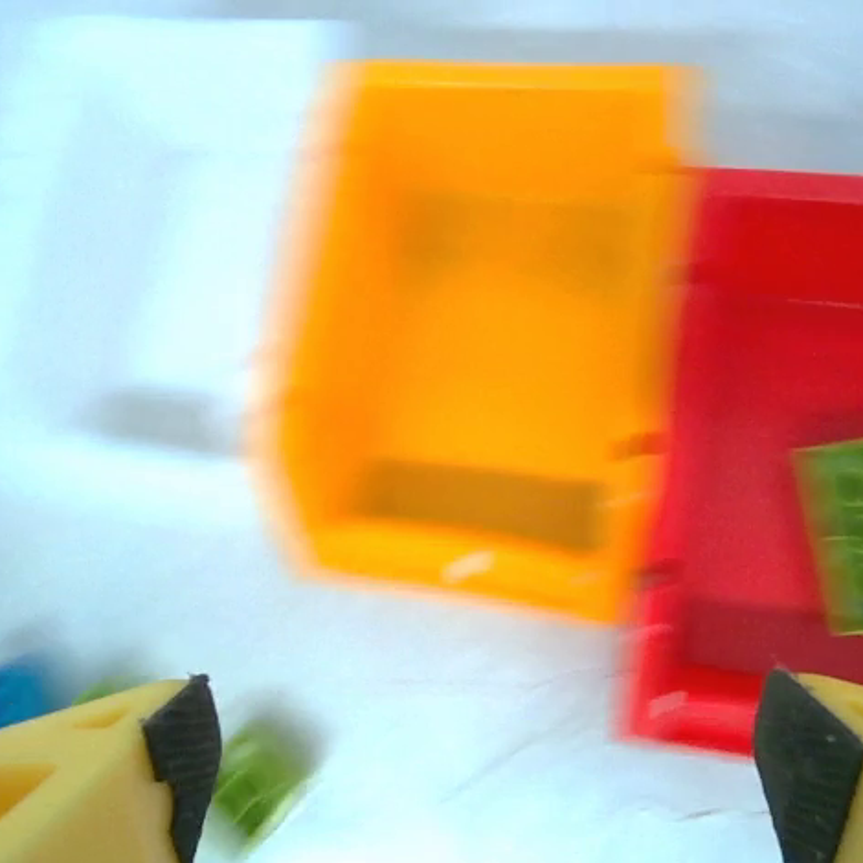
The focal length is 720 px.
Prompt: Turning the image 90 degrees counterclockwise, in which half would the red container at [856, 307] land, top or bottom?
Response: Top

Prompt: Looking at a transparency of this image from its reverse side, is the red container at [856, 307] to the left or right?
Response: Left

